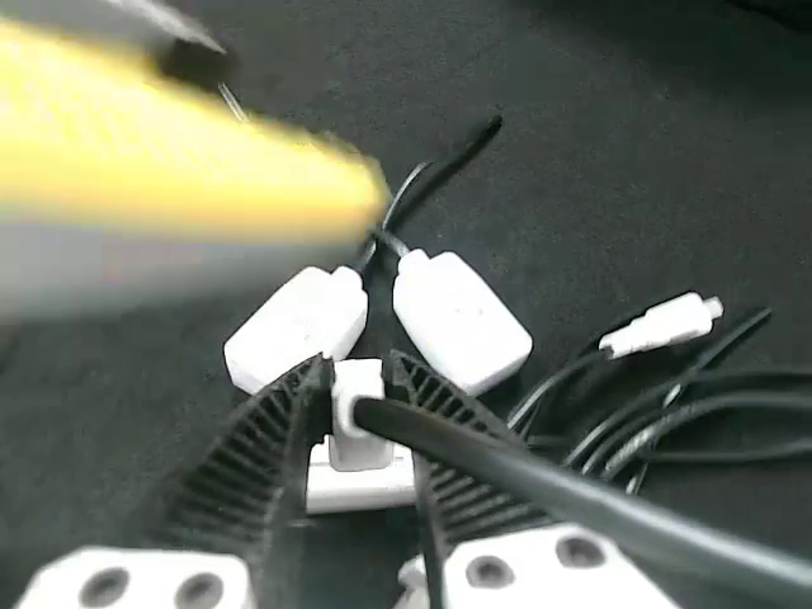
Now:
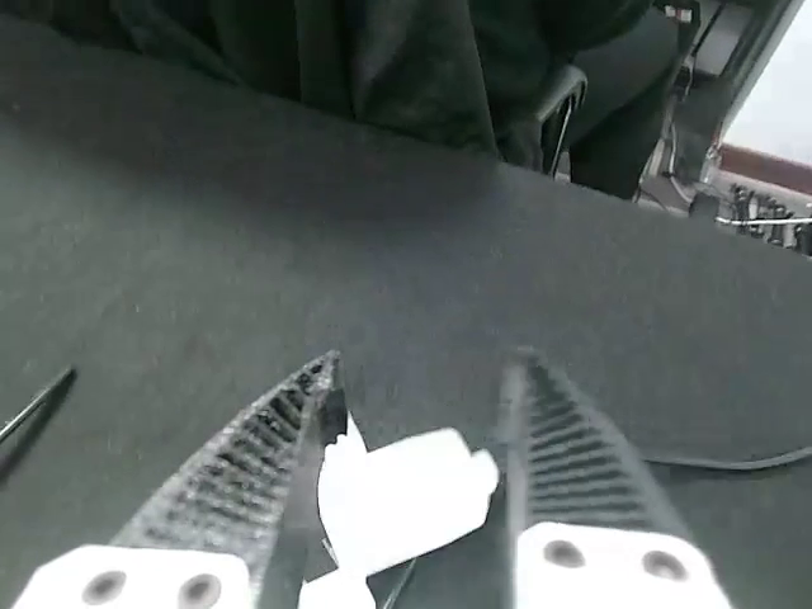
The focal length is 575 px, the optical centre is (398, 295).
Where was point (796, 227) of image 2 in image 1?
out of view
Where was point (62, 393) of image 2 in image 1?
[493, 131]
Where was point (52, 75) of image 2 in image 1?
out of view
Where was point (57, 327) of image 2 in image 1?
[487, 88]
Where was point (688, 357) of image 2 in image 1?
out of view
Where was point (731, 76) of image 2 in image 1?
out of view
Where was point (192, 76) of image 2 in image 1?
out of view
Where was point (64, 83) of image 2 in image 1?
out of view
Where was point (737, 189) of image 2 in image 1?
out of view
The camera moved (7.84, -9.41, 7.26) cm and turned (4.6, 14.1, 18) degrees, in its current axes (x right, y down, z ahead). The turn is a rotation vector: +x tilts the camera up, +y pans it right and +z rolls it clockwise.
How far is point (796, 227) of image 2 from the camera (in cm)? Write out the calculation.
Match in image 1: out of view, so can't triangulate
Depth by eye ~ 122.6 cm
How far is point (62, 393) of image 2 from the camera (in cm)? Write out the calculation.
Match in image 1: (493, 131)
Lens distortion: small
Without the rotation = (493, 131) rotated by (-4.6, -14.1, -18) degrees = (305, 181)
Parallax in x = 305 - 62 = 243 px
Pixels from centre = 305 - 398 = -93 px
Depth = (focal length * move right - pixels from centre * move ahead) / parallax = (575 * 7.84 - (-93) * 7.26) / 243 = (4508 - (-675.18)) / 243 = 5183.18 / 243 = 21.3 cm
